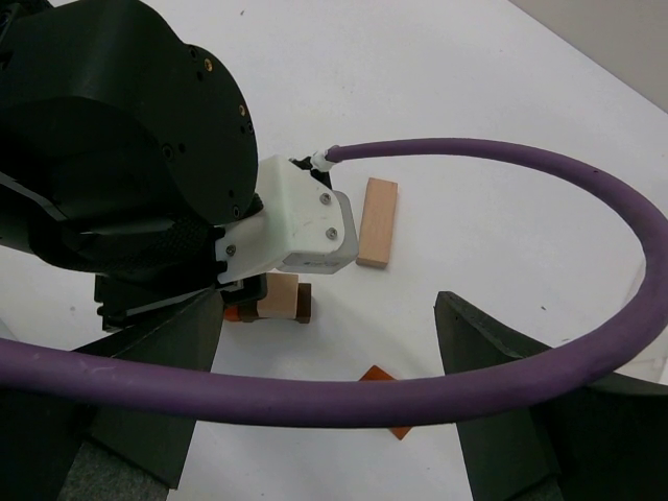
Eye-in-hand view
<question>whats the distance gripper tips -> the pale wooden plank
A) 142 millimeters
B) 255 millimeters</question>
<answer>B) 255 millimeters</answer>
